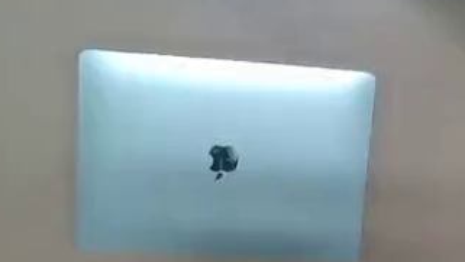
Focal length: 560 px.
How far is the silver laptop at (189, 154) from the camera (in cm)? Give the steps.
Real size ≈ 30.5 cm
Endpoints: (78, 149), (367, 164)
Apparent size = sqrt((367 - 78)^2 + (164 - 149)^2) = 289 px
Depth = focal length * real size / apparent size = 560 * 30.5 / 289 = 59.1 cm
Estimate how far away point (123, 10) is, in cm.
57.2
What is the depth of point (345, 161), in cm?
59.5
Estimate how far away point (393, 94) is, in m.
0.597
